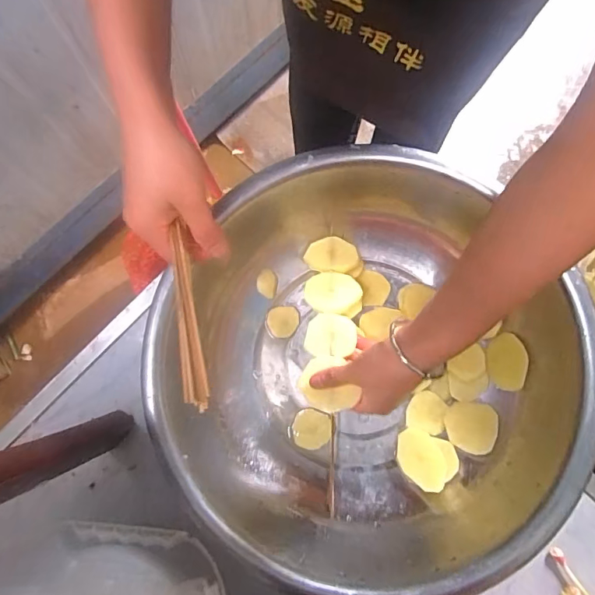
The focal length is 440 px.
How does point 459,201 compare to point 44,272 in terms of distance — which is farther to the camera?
point 44,272

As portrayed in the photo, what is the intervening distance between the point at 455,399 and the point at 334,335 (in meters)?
0.153

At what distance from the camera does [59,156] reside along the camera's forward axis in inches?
32.62

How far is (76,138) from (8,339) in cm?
57.1

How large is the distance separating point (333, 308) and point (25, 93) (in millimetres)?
594

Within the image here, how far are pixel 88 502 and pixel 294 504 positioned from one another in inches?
8.85

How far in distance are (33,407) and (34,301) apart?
0.736 meters

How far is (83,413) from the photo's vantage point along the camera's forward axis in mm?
503

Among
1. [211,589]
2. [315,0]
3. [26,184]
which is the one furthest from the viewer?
[26,184]

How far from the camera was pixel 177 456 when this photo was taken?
378 millimetres

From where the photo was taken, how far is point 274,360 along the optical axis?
50.6 centimetres

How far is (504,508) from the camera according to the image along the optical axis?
0.404 m

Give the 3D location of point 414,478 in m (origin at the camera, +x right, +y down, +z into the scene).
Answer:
(0.118, 0.182, 0.446)

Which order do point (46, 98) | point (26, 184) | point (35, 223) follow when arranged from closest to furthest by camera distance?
1. point (46, 98)
2. point (26, 184)
3. point (35, 223)

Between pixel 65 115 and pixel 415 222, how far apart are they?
0.641 m

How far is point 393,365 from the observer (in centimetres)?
37.3

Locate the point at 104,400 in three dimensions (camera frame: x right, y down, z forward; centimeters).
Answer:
(-21.8, 11.7, 50.6)

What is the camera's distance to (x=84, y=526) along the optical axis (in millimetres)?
411

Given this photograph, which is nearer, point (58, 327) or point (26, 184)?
point (26, 184)

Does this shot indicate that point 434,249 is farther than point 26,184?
No

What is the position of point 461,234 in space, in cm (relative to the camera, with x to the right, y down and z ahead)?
(17.7, -6.7, 47.7)

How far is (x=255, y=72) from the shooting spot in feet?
3.649

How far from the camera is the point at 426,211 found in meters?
0.491
